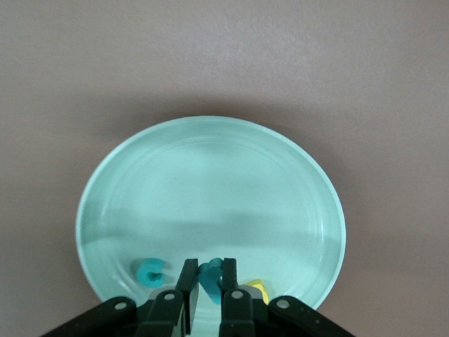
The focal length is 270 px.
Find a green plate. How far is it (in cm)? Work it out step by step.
Pixel: (205, 187)
Edges: (79, 208), (342, 213)
Span in pixels = √((342 - 79)² + (213 - 208)²) = 263 px
Real span ≈ 18.7 cm
Depth = focal length × real span / span in pixels = 270 × 18.7 / 263 = 19.2 cm
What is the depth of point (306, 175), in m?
0.20
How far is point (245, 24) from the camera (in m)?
0.18
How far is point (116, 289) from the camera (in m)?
0.22
